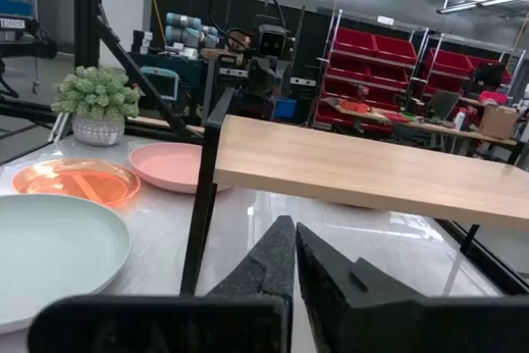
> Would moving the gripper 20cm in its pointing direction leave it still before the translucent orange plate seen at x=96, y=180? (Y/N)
Y
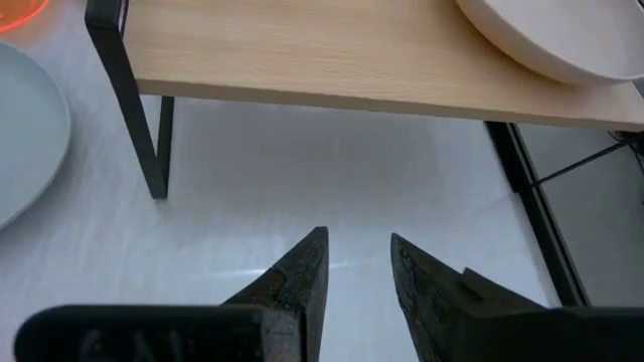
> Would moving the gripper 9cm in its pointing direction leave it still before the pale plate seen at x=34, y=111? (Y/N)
Y
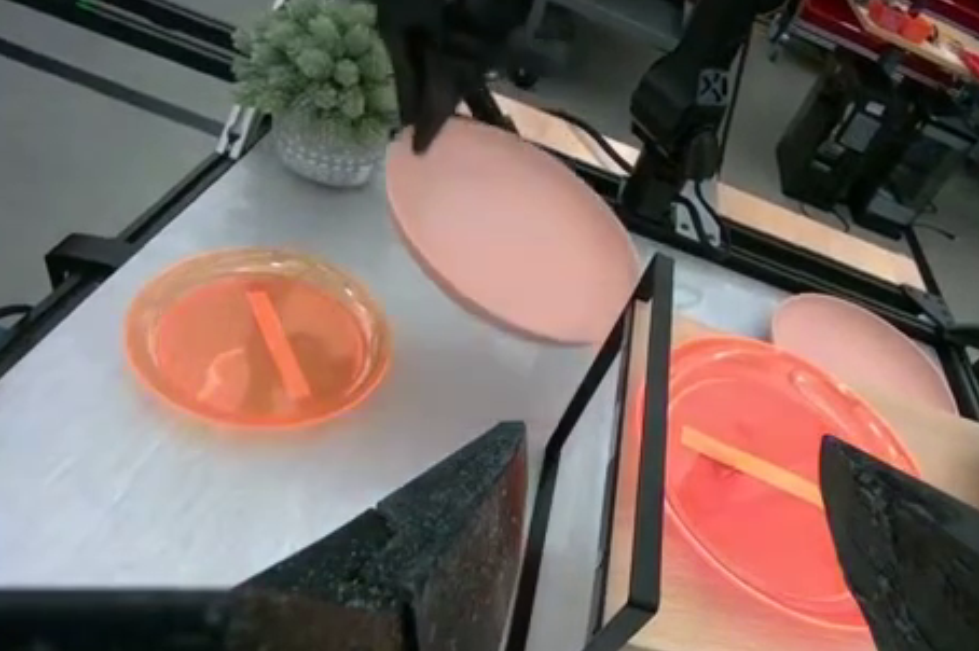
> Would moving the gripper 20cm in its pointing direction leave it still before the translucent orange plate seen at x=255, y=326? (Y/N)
Y
